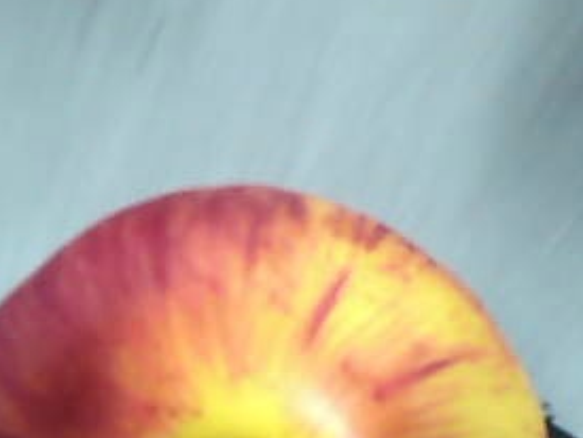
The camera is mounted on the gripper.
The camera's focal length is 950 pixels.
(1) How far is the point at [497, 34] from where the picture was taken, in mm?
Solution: 315 mm
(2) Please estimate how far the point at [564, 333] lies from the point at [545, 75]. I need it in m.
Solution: 0.08 m
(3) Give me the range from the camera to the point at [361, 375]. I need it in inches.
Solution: 4 in
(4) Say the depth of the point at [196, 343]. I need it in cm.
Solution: 9 cm
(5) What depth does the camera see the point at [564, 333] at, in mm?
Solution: 306 mm
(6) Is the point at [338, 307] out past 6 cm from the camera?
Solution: yes
